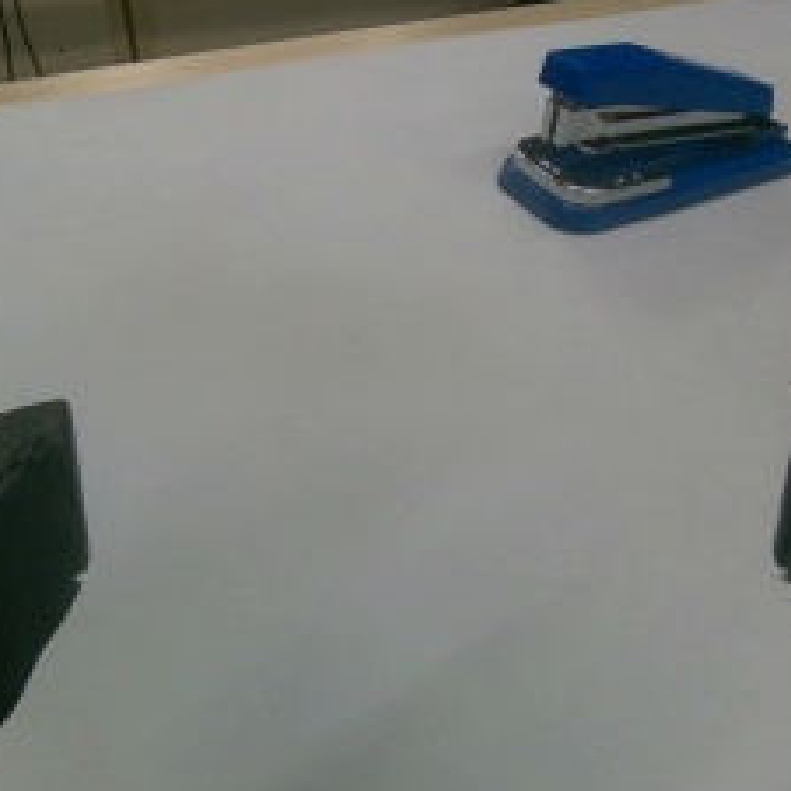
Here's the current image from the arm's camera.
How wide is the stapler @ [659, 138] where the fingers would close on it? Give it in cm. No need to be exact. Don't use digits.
seven centimetres

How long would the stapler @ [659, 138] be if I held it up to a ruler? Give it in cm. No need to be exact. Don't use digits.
twelve centimetres

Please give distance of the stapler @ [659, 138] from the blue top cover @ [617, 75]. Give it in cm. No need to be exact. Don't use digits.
four centimetres

